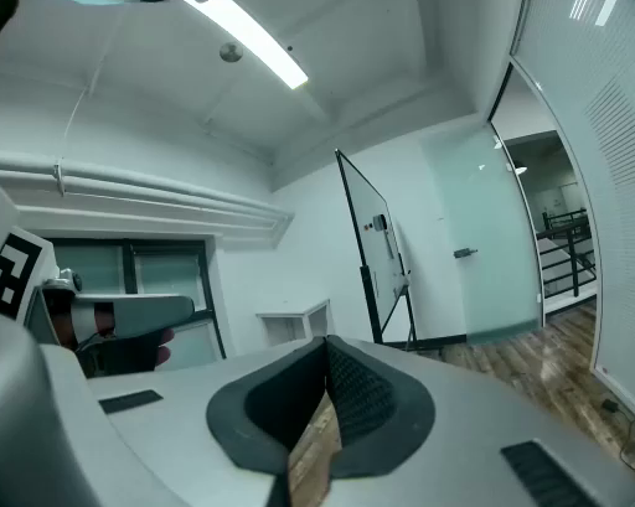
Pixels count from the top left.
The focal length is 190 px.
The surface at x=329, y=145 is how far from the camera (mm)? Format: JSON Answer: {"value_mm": 2520}
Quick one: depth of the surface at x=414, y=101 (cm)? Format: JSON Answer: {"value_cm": 186.6}
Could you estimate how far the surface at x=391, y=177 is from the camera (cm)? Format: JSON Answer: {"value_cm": 200.7}
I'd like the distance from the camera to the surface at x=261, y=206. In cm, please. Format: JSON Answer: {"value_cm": 222.5}
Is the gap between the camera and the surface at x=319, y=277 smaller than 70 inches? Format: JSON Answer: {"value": false}
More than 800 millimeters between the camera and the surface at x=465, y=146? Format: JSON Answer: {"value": true}
